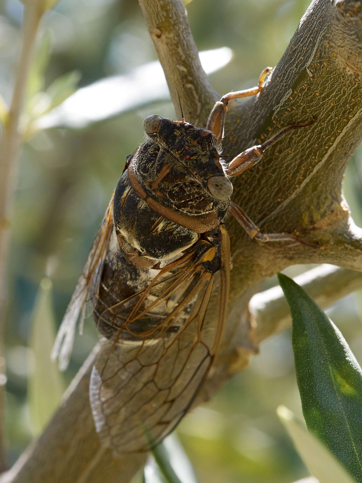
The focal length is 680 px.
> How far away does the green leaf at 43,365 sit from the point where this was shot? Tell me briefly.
Roughly 5in.
